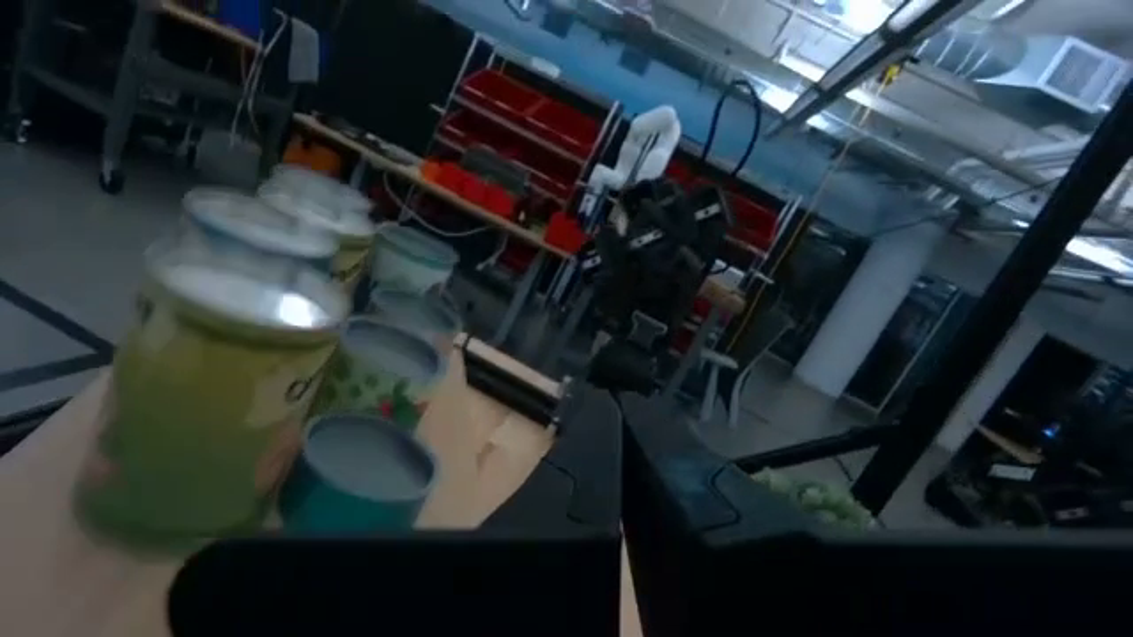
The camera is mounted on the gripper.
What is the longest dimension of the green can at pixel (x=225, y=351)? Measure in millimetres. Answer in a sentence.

The true length of the green can at pixel (x=225, y=351), not its pixel size, is 105 mm.

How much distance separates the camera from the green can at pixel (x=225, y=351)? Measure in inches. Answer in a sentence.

The estimated depth of the green can at pixel (x=225, y=351) from the camera is 7.1 in.

